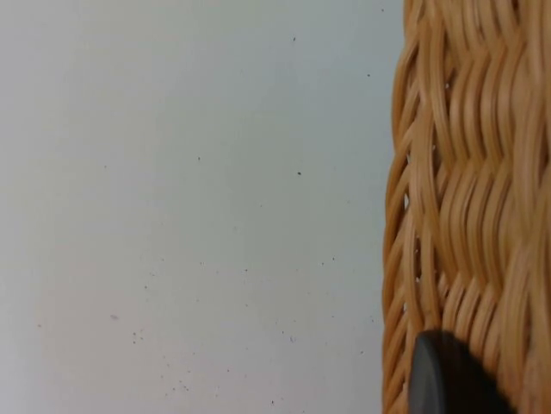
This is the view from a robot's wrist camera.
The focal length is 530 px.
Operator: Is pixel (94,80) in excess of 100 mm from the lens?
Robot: Yes.
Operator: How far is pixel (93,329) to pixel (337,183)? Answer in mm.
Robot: 130 mm.
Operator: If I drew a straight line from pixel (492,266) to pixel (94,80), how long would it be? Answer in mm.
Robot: 179 mm.
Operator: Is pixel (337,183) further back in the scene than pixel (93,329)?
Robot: Yes.
